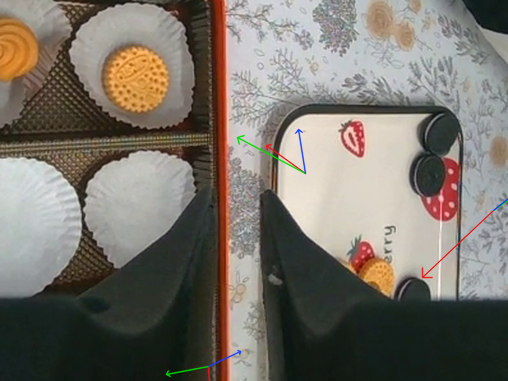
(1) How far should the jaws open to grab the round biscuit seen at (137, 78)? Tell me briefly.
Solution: Just about 4.8 cm.
